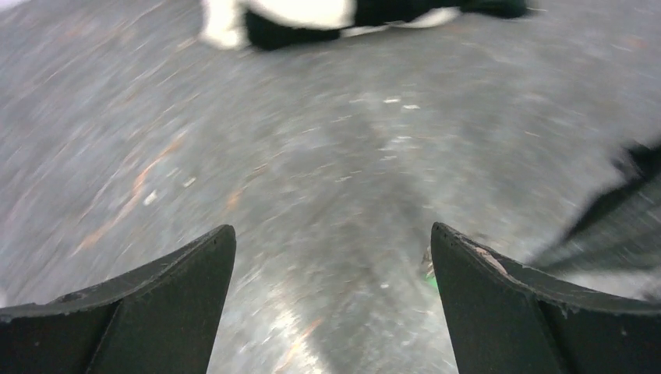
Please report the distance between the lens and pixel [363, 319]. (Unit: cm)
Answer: around 37.1 cm
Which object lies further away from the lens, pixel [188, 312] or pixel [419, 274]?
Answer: pixel [419, 274]
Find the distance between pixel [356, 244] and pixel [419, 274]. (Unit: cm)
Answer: around 8.0 cm
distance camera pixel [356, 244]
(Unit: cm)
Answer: around 38.7 cm
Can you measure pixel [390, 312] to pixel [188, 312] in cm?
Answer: around 30.9 cm
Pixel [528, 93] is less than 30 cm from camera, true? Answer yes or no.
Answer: no
